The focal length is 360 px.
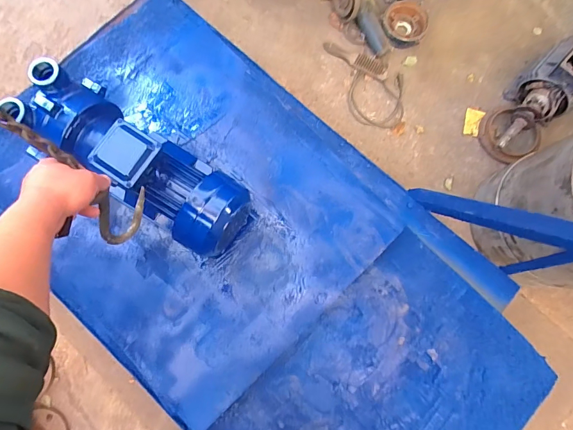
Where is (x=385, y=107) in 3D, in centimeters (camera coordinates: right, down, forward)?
(34.5, -37.4, 124.5)

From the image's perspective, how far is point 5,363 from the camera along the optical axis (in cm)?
26.3

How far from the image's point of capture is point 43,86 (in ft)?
2.48

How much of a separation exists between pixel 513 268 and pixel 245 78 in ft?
2.81

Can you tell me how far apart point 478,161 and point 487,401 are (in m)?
0.75

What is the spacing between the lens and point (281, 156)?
3.153 ft

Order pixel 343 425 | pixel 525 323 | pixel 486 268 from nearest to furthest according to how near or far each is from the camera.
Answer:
pixel 343 425 < pixel 486 268 < pixel 525 323

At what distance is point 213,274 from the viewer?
883 millimetres

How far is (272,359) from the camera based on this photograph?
0.83 metres

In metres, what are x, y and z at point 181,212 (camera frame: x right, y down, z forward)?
(-0.220, -0.005, 0.746)

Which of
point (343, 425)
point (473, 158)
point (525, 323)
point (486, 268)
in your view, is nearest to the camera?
point (343, 425)

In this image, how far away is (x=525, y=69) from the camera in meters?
1.31

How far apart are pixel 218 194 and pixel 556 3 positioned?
4.936 ft

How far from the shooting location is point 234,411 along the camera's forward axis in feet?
2.67

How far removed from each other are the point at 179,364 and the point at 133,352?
0.371 feet

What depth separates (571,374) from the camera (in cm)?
106.2

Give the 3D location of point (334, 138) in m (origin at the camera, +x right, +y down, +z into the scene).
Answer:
(0.132, -0.209, 0.985)

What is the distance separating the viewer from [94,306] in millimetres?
864

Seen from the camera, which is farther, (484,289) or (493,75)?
(493,75)

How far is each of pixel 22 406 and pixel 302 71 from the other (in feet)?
3.99

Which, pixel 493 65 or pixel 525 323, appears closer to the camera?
pixel 525 323

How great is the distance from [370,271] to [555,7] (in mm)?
1303

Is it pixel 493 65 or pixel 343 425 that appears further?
pixel 493 65
